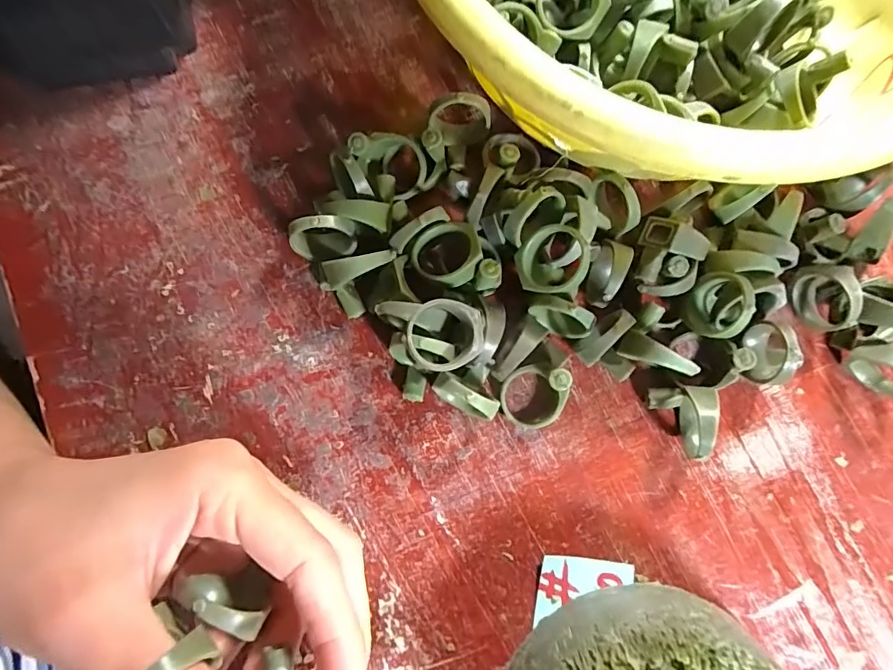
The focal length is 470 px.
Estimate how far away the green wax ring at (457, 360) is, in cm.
17.1
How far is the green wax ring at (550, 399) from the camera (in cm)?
18.5
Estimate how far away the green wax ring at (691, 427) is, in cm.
18.6
